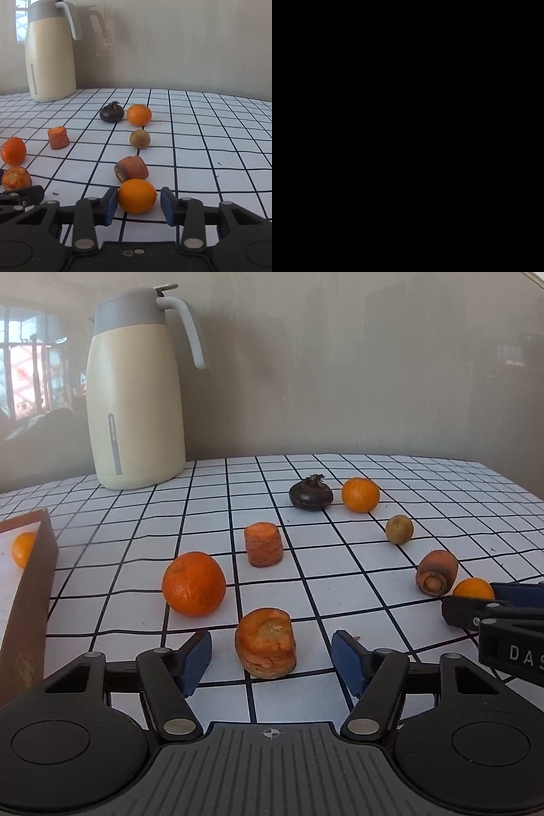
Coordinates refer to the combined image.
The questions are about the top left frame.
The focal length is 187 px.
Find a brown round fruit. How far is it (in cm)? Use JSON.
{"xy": [139, 139], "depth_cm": 24.0}
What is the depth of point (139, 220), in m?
0.157
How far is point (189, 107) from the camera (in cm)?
38.2
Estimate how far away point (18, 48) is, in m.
0.482
